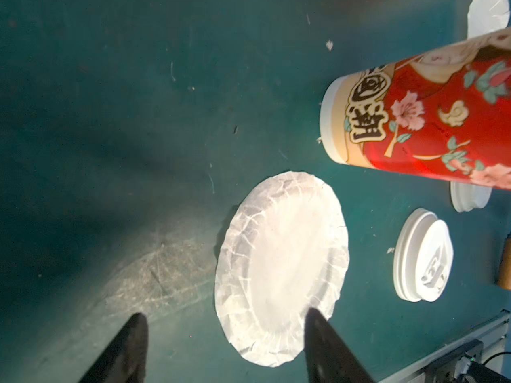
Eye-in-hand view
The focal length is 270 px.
Which side of the fingers is the white lid at column 423, row 250 on, and how far over (cm)? Answer in JSON. Positive means left.
Answer:
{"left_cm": -19.0}
If the end effector travels 33 cm straight along where it's pointed, does it stop short of the white lid at column 423, row 250? Answer in JSON.
Answer:
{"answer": false}
